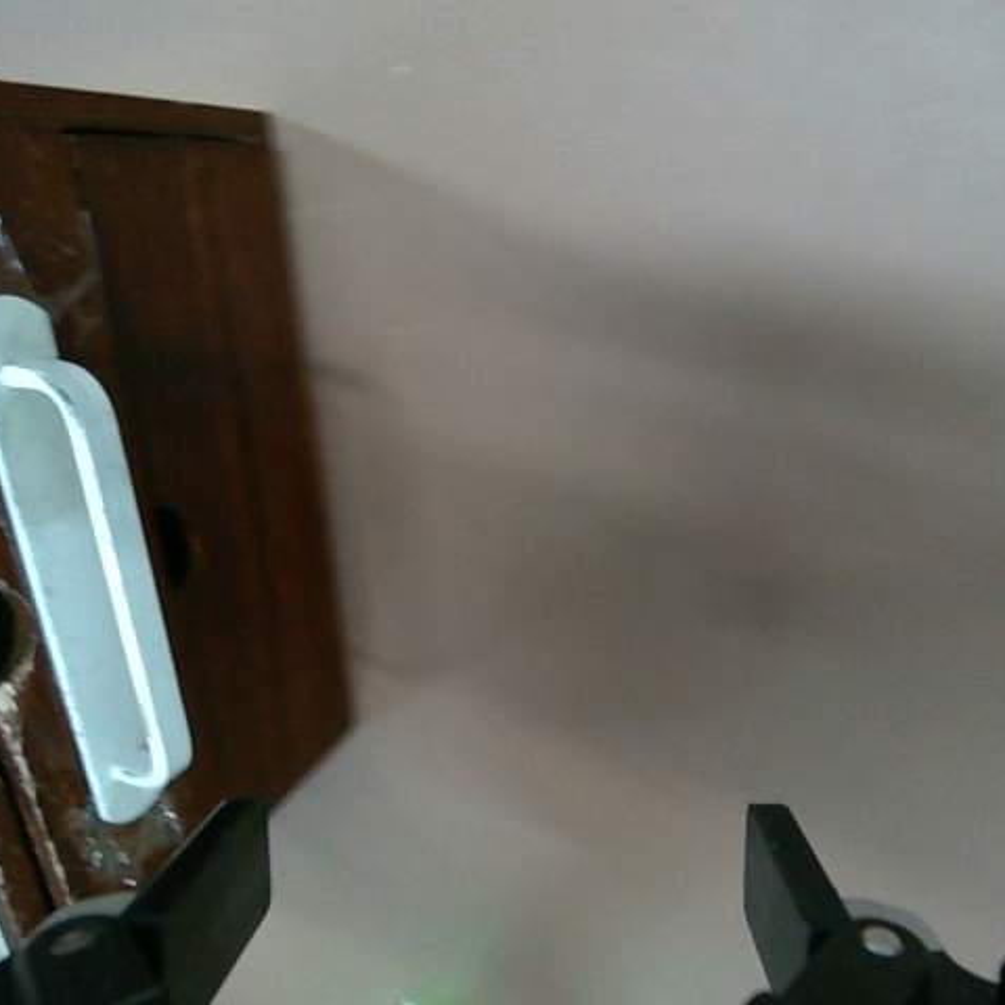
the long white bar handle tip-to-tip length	20.8 cm
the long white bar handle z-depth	30.5 cm
